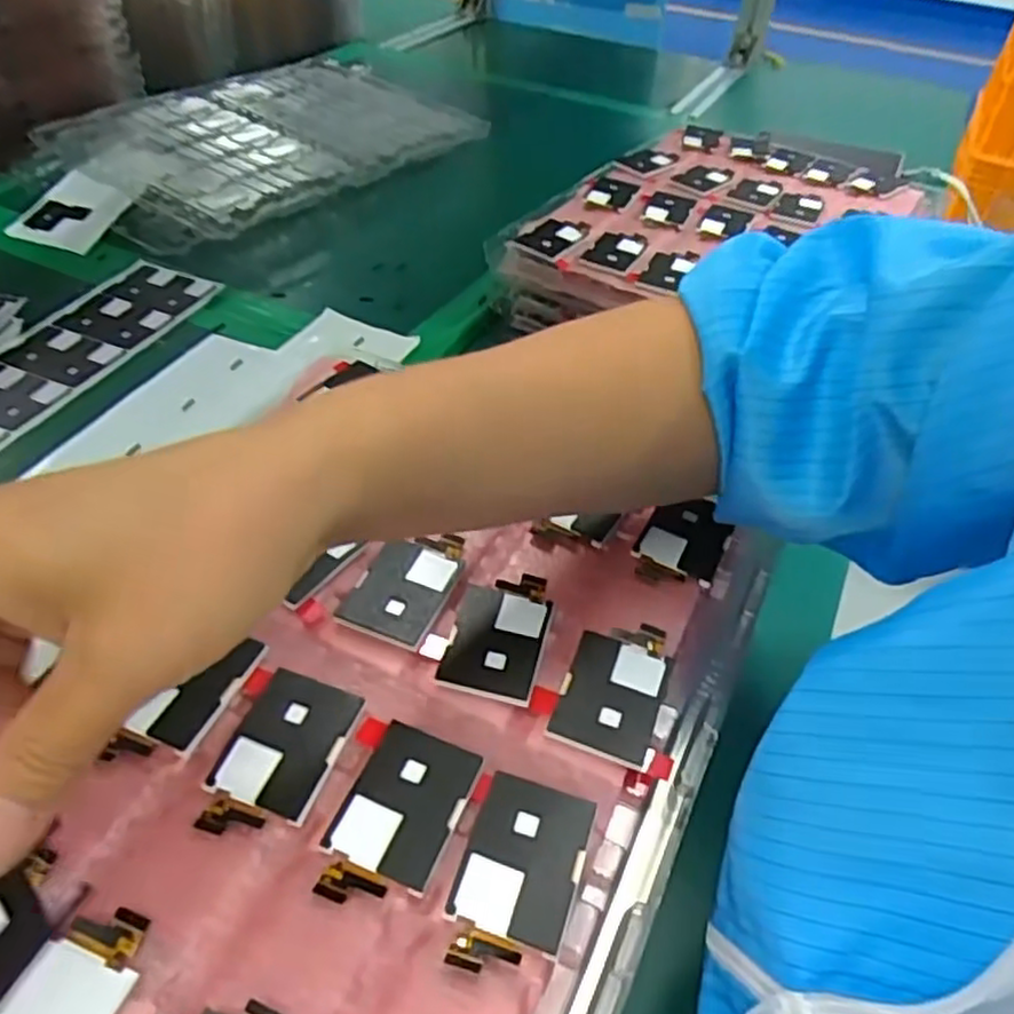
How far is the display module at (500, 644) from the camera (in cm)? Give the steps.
Edge pixels: (510, 583), (480, 694)
Actual size ≈ 4.4 cm
Size in pixels = √((510 - 480)² + (694 - 583)²) = 115 px
Focal length ≈ 780 px
Depth = focal length × actual size / size in pixels = 780 × 4.4 / 115 = 29.8 cm
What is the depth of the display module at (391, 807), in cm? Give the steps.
Edge pixels: (434, 736), (368, 870)
Actual size ≈ 4.7 cm
Size in pixels = √((434 - 368)² + (870 - 736)²) = 149 px
Depth = focal length × actual size / size in pixels = 780 × 4.7 / 149 = 24.6 cm
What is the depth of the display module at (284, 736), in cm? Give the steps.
Edge pixels: (316, 679), (247, 806)
Actual size ≈ 4.7 cm
Size in pixels = √((316 - 247)² + (806 - 679)²) = 145 px
Depth = focal length × actual size / size in pixels = 780 × 4.7 / 145 = 25.3 cm
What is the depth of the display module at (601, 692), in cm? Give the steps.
Edge pixels: (638, 643), (595, 755)
Actual size ≈ 4.3 cm
Size in pixels = √((638 - 595)² + (755 - 643)²) = 120 px
Depth = focal length × actual size / size in pixels = 780 × 4.3 / 120 = 27.9 cm
